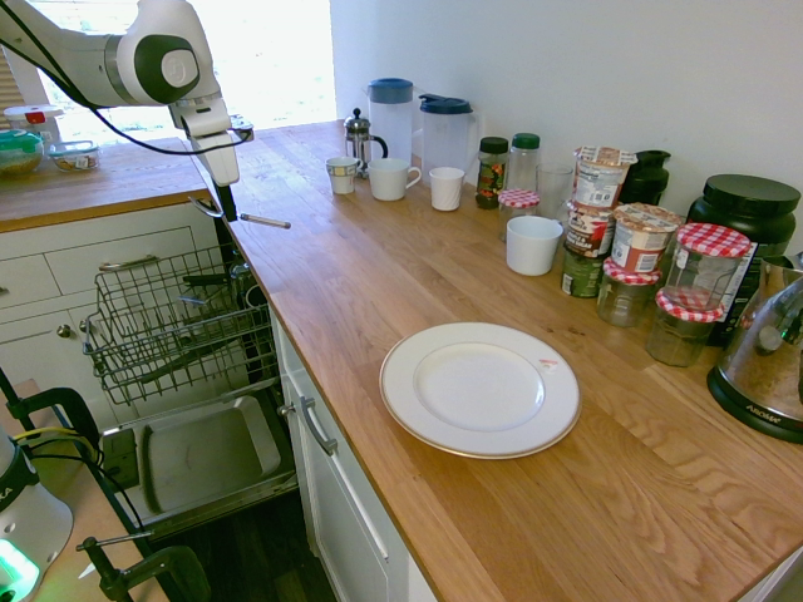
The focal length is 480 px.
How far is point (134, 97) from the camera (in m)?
0.652
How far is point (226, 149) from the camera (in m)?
0.742
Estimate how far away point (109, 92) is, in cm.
65.4
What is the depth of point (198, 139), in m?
0.729
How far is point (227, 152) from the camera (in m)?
0.744
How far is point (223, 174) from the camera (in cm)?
75.4
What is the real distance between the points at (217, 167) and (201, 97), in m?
0.110
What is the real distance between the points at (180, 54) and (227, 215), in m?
0.285
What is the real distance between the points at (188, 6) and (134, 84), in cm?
15.7
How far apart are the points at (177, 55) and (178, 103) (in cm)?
9.2
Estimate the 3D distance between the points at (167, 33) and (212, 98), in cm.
10.7
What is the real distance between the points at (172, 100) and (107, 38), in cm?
10.3
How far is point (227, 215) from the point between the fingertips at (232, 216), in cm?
1.6
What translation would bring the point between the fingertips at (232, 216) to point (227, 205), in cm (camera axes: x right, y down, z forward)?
0.1, -1.5, -2.8
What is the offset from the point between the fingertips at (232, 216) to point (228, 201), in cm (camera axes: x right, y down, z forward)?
0.4, -2.2, -3.1
